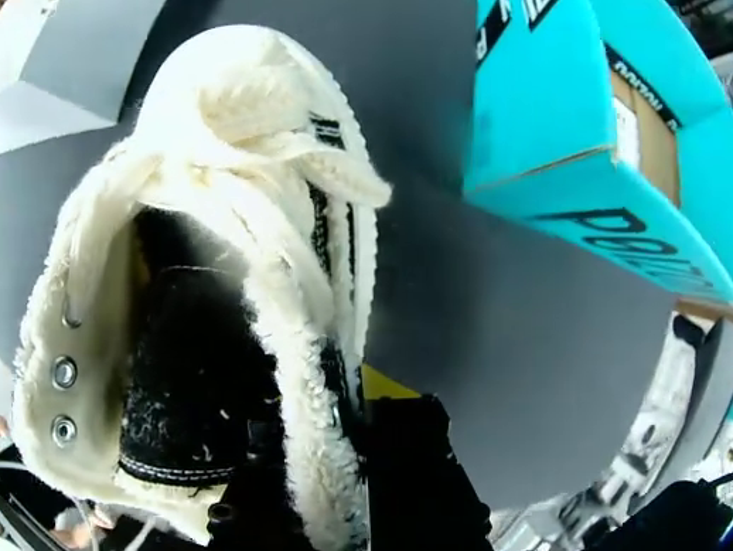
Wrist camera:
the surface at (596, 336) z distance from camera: 26.5 cm.
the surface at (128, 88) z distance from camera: 18.8 cm.
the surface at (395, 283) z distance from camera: 23.5 cm.
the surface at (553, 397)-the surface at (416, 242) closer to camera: The surface at (416, 242).
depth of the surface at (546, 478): 29.1 cm.
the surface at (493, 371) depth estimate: 25.5 cm.
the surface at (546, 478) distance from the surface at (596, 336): 21.4 cm.
